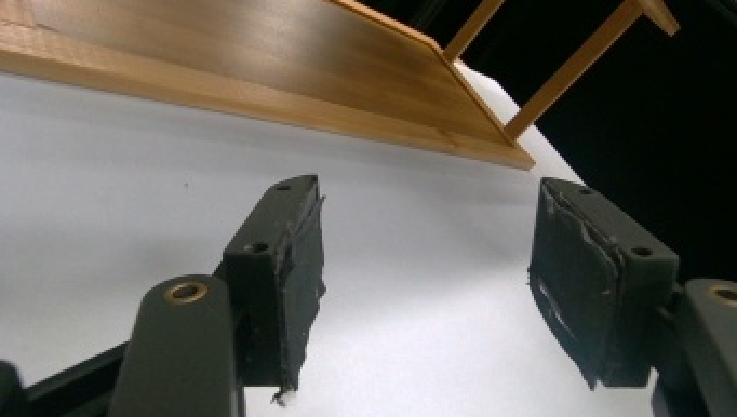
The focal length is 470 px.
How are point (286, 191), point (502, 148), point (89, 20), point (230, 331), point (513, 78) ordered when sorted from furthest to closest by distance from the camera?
point (513, 78)
point (502, 148)
point (89, 20)
point (286, 191)
point (230, 331)

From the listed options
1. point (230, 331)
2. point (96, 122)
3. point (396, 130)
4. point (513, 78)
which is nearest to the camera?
point (230, 331)

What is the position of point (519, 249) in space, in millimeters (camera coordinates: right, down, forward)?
(119, 32, 359)

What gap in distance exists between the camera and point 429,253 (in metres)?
0.280

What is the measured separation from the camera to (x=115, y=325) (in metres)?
0.150

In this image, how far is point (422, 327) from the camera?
0.232 metres

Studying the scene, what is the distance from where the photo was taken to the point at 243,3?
355mm

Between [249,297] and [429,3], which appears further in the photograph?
[429,3]

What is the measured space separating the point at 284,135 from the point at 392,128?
0.326ft

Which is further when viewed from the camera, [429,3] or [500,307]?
[429,3]

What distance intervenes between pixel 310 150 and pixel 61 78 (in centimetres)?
12.2

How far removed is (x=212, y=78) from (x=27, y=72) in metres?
0.082

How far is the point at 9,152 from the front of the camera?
17.0 centimetres

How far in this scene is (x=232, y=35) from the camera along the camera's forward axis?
0.311 metres

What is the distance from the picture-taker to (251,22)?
0.341 meters

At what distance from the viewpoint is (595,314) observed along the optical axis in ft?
0.268

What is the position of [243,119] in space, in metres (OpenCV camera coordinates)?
(-0.068, -0.048, 0.262)

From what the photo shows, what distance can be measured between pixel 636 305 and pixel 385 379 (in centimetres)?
13.9

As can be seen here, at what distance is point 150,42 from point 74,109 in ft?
0.233

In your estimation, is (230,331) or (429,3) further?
(429,3)

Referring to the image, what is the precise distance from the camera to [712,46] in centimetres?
106.6

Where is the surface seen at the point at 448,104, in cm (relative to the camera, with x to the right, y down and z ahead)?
(8.3, -10.7, 48.3)

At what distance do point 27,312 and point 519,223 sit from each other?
0.342m
